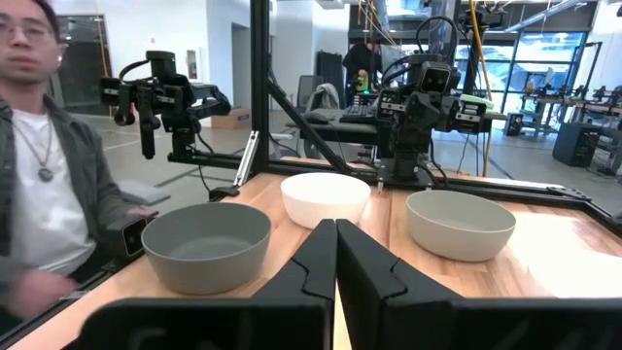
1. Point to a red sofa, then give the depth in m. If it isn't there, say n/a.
n/a
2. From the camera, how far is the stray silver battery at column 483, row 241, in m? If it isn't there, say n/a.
n/a
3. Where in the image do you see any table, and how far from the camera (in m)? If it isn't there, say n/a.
column 379, row 227, 0.5 m
